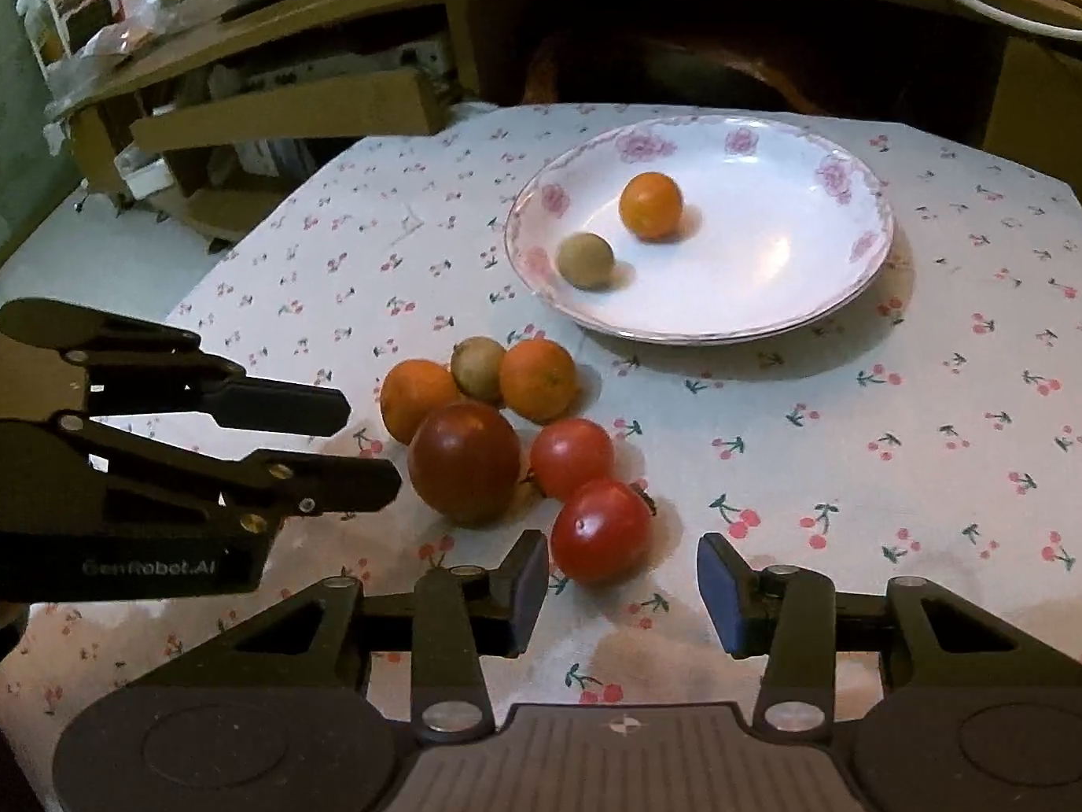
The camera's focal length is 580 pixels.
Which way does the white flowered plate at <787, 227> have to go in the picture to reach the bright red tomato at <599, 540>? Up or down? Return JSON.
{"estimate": "down"}
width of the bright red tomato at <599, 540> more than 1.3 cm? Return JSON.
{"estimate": true}
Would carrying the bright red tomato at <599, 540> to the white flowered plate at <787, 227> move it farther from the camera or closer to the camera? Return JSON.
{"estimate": "farther"}
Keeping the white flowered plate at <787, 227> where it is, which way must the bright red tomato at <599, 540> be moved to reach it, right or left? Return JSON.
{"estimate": "right"}
